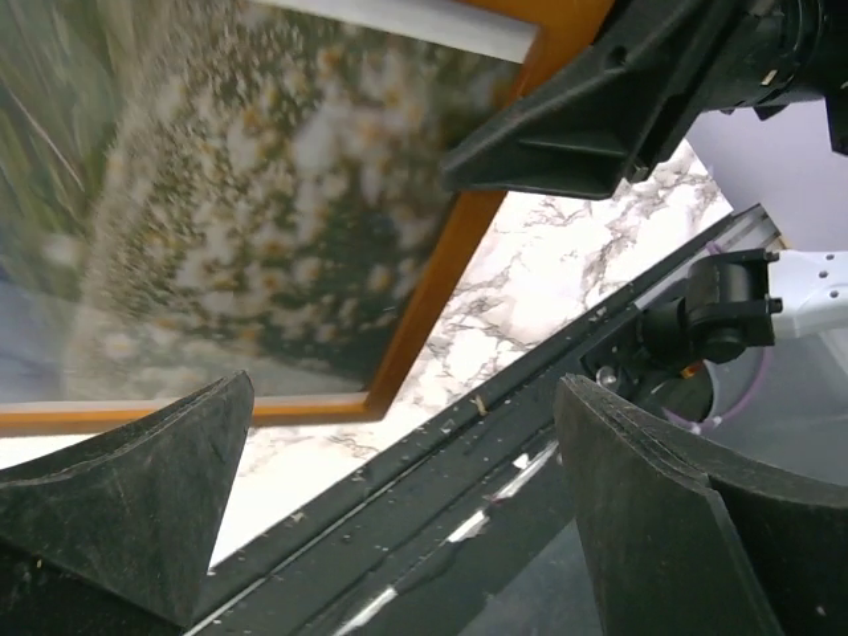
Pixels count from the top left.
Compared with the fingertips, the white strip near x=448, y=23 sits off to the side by 0.014 meters to the right.
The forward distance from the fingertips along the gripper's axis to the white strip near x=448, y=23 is 0.114 meters.
